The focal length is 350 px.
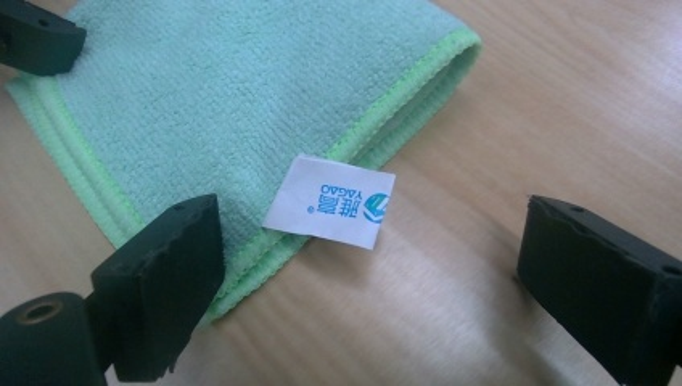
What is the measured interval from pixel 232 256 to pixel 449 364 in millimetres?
62

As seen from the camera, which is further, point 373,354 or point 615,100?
point 615,100

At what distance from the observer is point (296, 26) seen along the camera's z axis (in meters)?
0.11

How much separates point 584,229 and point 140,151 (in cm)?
11.1

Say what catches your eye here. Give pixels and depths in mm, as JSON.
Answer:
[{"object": "white label", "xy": [332, 200], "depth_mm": 88}]

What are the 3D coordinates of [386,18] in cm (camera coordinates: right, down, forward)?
(1.3, -4.9, 9.9)

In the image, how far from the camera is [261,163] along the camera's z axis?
94 mm

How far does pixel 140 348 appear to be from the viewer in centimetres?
6.1

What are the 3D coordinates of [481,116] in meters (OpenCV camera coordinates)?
(0.050, -0.027, 0.124)

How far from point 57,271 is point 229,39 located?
0.288 feet

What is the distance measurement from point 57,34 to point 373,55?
106mm

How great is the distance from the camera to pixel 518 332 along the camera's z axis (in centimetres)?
9.3

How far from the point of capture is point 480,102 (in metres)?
0.13

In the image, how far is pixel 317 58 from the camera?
10.0cm

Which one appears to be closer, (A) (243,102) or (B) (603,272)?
(B) (603,272)

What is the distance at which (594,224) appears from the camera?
68mm

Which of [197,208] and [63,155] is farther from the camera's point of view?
[63,155]

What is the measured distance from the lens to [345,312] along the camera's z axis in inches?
3.79
